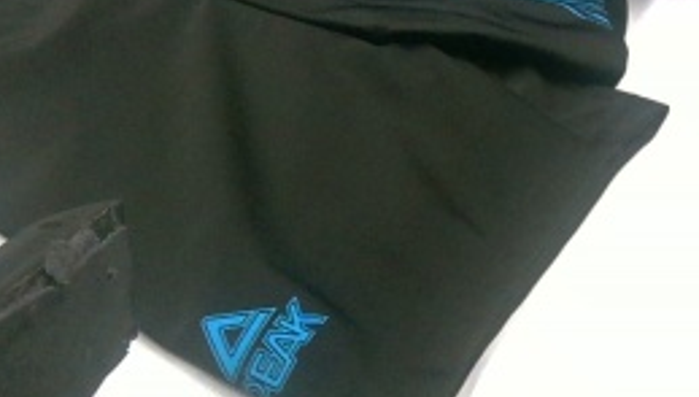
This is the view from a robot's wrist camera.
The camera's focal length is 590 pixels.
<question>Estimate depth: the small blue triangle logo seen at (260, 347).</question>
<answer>I'd say 0.158 m.</answer>
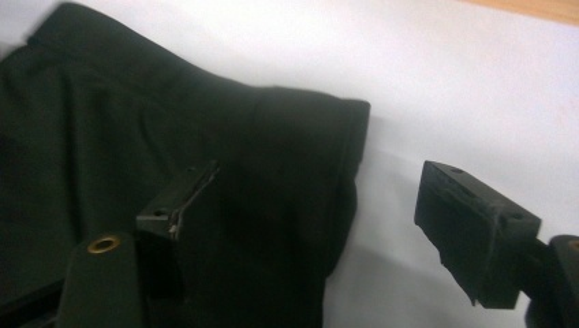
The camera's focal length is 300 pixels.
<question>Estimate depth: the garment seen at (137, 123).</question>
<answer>I'd say 0.143 m.</answer>
